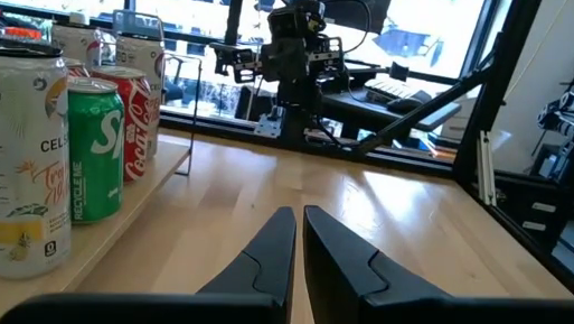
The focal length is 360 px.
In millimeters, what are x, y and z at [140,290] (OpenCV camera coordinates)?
(-132, 115, 316)

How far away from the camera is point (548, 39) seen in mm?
3063

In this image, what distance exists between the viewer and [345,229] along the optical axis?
88 millimetres

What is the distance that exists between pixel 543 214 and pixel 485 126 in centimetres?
23.6

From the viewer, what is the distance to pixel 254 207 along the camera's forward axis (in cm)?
50.3

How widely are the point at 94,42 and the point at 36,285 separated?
322 millimetres

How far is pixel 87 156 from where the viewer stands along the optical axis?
286 millimetres

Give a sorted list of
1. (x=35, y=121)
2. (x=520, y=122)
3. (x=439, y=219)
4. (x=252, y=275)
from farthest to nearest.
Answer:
(x=520, y=122) → (x=439, y=219) → (x=35, y=121) → (x=252, y=275)

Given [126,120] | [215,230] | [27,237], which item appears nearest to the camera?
[27,237]

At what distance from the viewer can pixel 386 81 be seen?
4.571 ft

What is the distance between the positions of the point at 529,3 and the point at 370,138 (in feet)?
1.164

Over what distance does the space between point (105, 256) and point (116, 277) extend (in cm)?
3.4

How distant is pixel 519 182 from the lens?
2.571ft

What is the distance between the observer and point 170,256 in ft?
1.211

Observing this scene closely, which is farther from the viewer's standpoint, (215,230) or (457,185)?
(457,185)

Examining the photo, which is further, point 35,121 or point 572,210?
point 572,210

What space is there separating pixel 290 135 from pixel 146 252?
1.509ft

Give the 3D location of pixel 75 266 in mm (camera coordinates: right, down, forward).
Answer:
(-162, 80, 266)

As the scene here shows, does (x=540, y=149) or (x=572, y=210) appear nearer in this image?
(x=572, y=210)

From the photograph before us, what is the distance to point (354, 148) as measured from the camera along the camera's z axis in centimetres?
77.2

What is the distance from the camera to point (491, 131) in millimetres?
755

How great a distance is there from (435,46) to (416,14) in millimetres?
344

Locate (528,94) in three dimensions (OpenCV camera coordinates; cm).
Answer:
(206.4, -57.6, 322.3)
